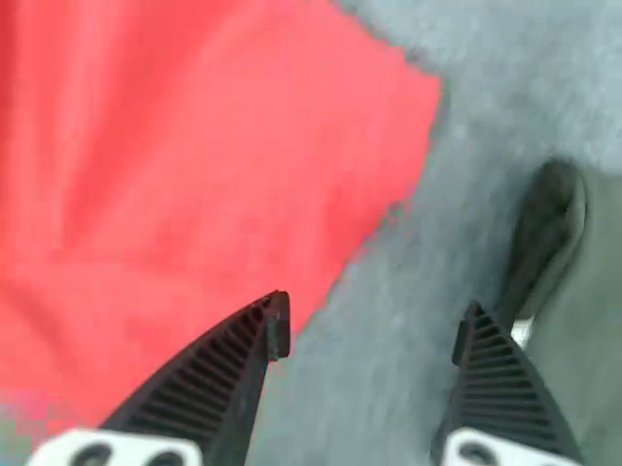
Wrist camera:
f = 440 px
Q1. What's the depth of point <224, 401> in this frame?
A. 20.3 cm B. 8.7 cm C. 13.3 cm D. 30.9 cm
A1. B

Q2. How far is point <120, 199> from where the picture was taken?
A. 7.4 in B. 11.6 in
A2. A

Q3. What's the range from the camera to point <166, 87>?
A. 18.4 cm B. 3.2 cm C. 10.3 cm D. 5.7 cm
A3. A

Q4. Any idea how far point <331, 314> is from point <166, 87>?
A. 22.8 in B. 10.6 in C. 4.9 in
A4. C

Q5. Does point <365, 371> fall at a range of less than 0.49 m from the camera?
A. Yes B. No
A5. A

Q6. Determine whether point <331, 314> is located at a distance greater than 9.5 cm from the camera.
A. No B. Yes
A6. B

